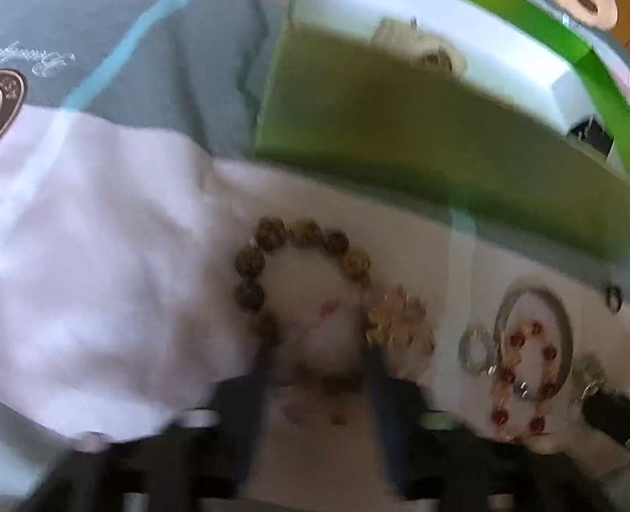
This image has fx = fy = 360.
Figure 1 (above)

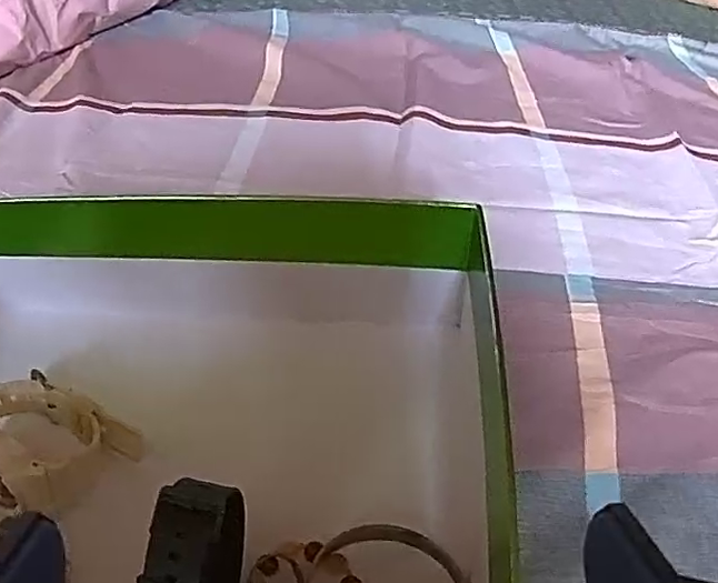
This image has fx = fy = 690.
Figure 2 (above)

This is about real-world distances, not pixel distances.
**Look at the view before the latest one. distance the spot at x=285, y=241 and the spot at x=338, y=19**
7 inches.

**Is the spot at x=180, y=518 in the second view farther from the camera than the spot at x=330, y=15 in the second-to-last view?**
No.

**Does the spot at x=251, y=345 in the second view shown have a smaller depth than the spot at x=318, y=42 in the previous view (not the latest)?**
No.

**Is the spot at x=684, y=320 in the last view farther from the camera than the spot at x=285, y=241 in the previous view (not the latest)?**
Yes.

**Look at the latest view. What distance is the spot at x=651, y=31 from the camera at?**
25 inches.

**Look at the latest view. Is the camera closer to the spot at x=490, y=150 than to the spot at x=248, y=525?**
No.

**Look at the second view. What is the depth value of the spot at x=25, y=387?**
11 inches.

